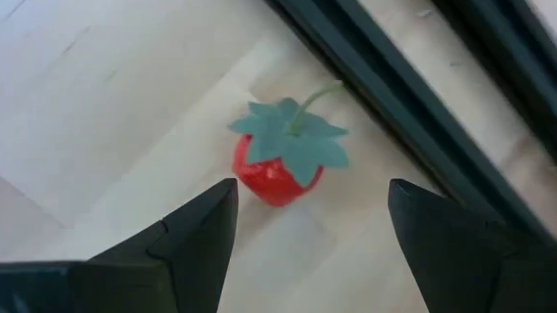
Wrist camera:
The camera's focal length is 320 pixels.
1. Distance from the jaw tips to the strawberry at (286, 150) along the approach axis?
Estimated 0.6 centimetres.
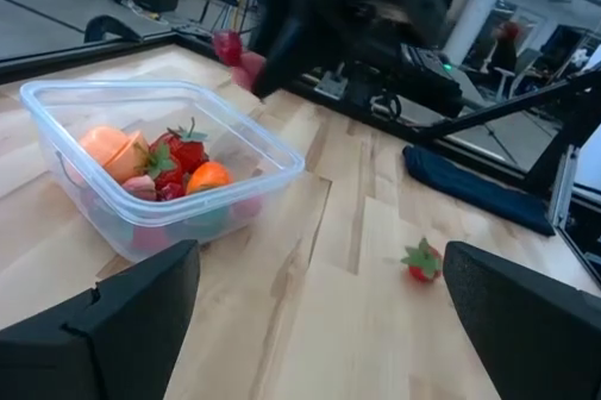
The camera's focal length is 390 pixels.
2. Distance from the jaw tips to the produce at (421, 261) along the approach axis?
Estimated 23.9 centimetres.
